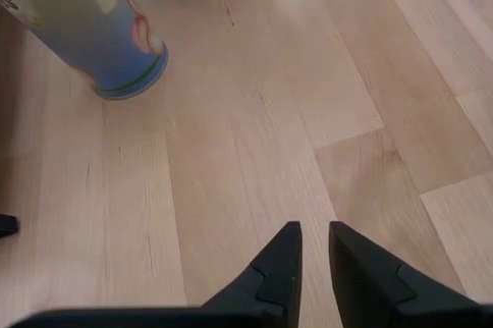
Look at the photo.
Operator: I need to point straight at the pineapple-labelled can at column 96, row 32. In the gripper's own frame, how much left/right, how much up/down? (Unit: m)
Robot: 0.131 meters left / 0.072 meters up
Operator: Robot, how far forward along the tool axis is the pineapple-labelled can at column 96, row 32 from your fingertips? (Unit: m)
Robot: 0.127 meters
